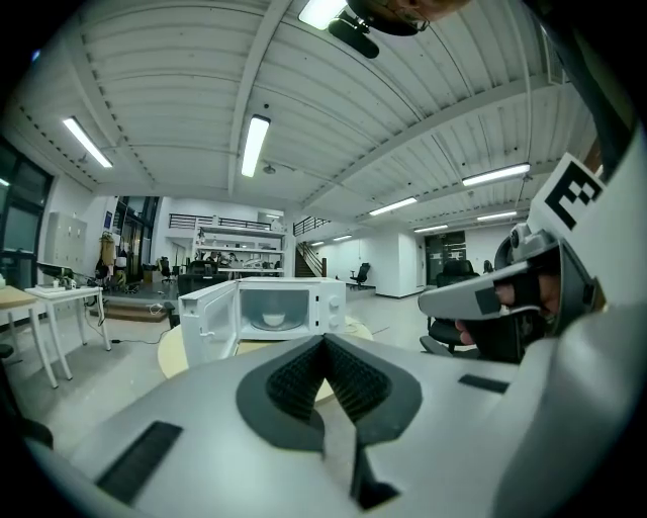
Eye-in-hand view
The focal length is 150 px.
(1) how far away is the small white bowl at (273, 321) from the camera in this shot
(in cm) Format: JSON
Solution: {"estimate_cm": 62}
(2) The surface at (403, 335) — depth? (in cm) Format: JSON
Solution: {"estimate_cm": 228}
(3) camera to the surface at (453, 246) longer than camera to the surface at (218, 325)? Format: JSON
Solution: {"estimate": true}
(4) Distance, the small white bowl at (273, 321) to the surface at (403, 335)? (in cm) Format: JSON
Solution: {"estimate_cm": 252}
